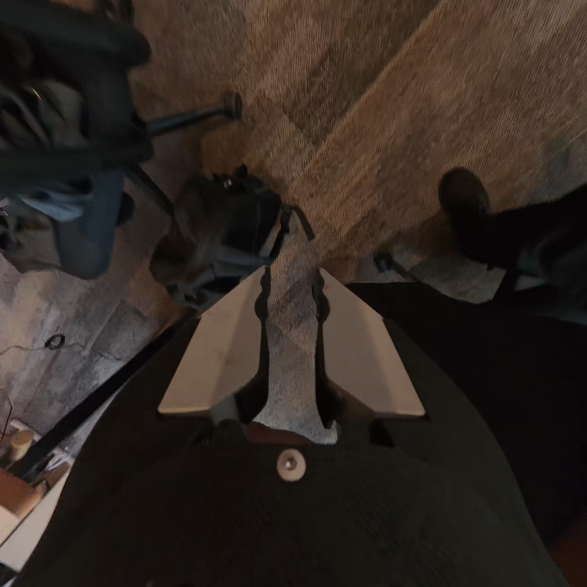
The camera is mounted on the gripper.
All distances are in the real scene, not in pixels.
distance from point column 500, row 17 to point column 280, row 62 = 55.0 cm
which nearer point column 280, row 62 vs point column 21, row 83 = point column 21, row 83
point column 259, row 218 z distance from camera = 66.6 cm
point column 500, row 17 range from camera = 60.0 cm
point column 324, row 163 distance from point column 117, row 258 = 91.8 cm
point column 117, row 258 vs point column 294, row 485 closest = point column 294, row 485
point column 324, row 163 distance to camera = 78.3 cm
